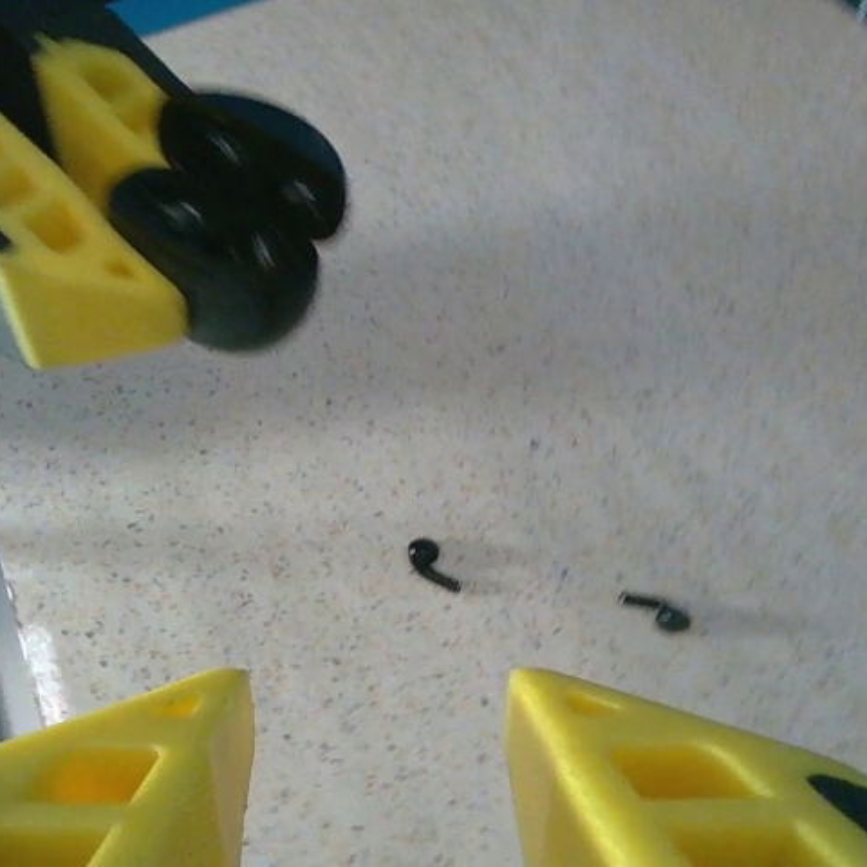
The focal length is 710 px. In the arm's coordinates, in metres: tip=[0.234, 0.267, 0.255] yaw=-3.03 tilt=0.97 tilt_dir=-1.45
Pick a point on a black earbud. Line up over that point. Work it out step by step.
Black earbud: at (423, 550)
Spot straight below the gripper: (391, 794)
Offset right in the image ~ 0.019 m
Offset up in the image ~ 0.108 m
Image right, in the arm's axes = (cos(yaw), sin(yaw)) = (cos(-3.03), sin(-3.03)) = (-0.994, -0.111)
Image up, in the arm's axes = (-sin(yaw), cos(yaw)) = (0.111, -0.994)
Move = offset right * image right + offset up * image up = 0.019 * (-0.994, -0.111) + 0.108 * (0.111, -0.994) = (-0.007, -0.109) m
New position = tip + move = (0.234, 0.267) + (-0.007, -0.109) = (0.227, 0.158) m
Length of the move = sqrt((-0.007)**2 + (-0.109)**2) = 0.109 m
Already lined up (within 0.02 m)? 0.109 >= 0.02, so no
